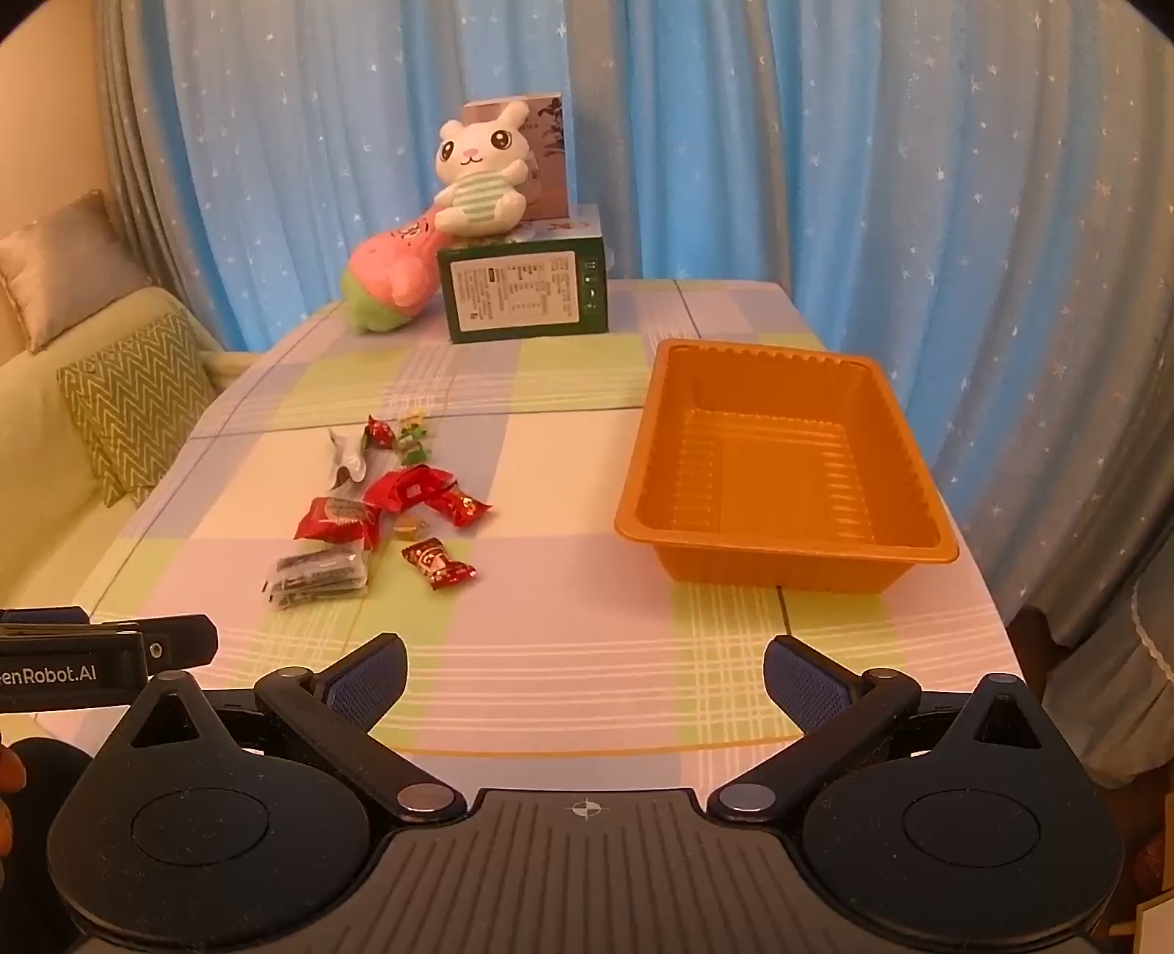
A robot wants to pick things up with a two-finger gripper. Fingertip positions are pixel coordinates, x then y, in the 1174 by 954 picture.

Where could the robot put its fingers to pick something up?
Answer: [[412, 585], [461, 551]]

